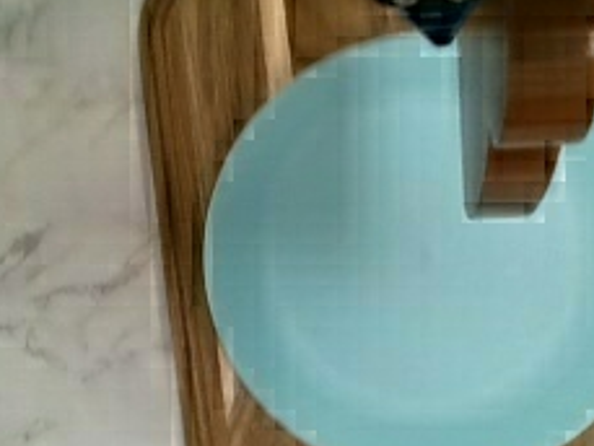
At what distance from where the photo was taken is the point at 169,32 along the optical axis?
19.36 inches

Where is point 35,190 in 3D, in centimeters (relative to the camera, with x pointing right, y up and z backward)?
(-16.2, 2.0, -50.8)

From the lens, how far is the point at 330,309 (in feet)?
1.497

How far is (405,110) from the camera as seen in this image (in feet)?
1.508

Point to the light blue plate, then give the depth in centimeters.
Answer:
[400,333], 45.1 centimeters

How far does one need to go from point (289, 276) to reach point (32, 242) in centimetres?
16.7

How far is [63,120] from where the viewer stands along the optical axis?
0.509m

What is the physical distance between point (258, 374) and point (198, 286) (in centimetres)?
6.7

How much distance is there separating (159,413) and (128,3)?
0.833 ft

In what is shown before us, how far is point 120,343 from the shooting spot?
49.3cm

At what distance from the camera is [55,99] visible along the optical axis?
1.674 ft

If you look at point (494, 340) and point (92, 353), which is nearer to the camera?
point (494, 340)

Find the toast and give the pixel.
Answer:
(546, 89)

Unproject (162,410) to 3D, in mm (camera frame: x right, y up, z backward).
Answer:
(-81, -113, -486)

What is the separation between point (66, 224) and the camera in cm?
50.4

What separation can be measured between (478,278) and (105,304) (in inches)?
8.90

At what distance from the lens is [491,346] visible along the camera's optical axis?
1.456 ft

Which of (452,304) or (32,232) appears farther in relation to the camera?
(32,232)
